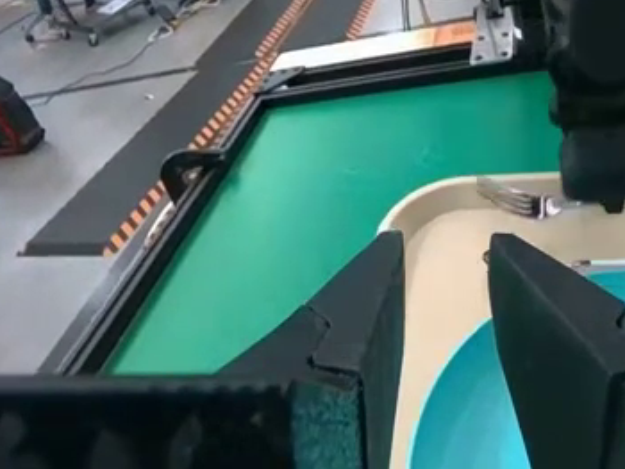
**Fingertips to the fork near <540, 205>, what's the distance?
a) 3.1 inches
b) 17.1 inches
c) 5.5 inches
d) 9.7 inches**
b) 17.1 inches

